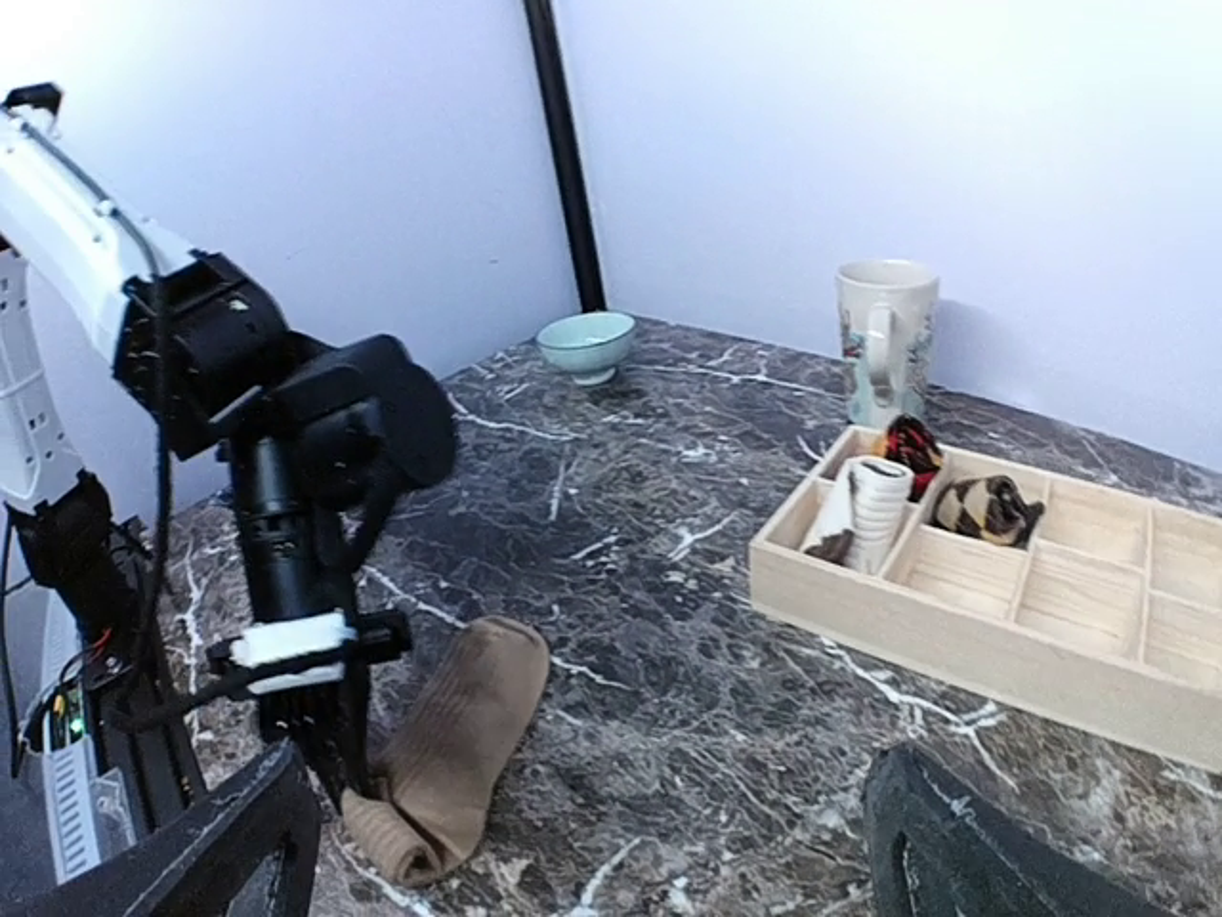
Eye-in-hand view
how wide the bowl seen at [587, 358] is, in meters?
0.096 m

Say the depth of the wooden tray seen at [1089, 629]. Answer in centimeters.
30.0 cm

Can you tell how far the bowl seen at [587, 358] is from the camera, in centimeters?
68.7 cm

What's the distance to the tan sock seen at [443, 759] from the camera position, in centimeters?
32.6 cm

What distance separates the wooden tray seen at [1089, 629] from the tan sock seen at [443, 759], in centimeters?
38.1 cm

